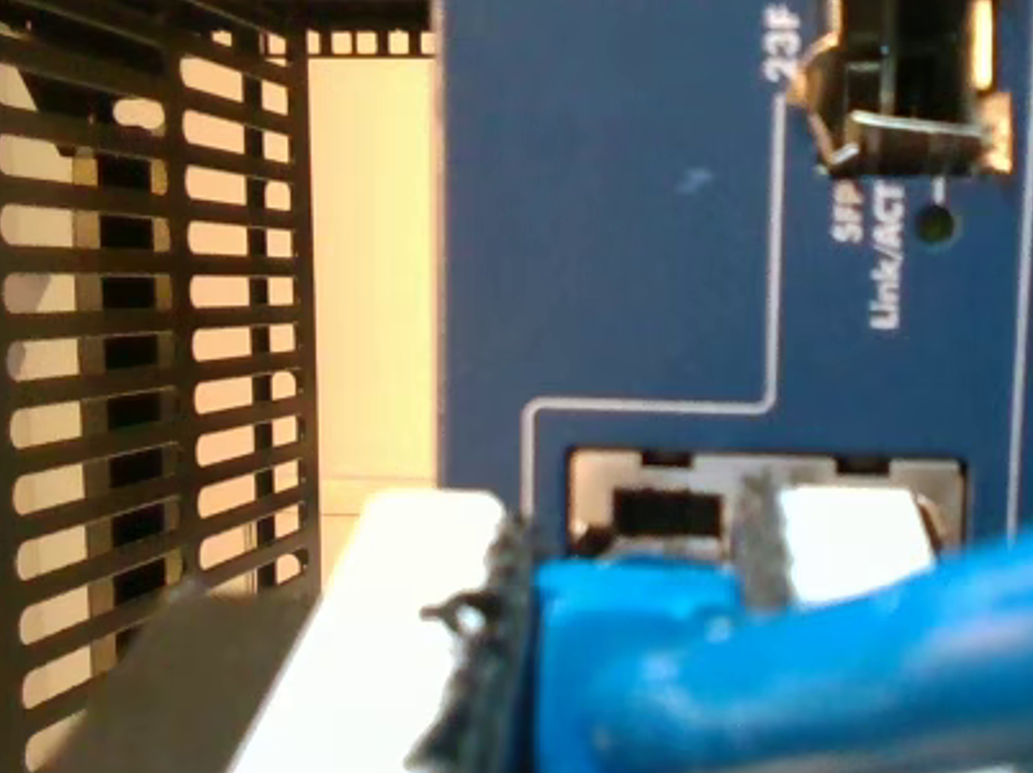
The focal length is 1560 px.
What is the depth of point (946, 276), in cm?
9.9
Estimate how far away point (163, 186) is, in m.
0.393
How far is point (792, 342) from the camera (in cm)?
10.1
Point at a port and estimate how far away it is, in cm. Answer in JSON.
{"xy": [900, 93], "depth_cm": 9.7}
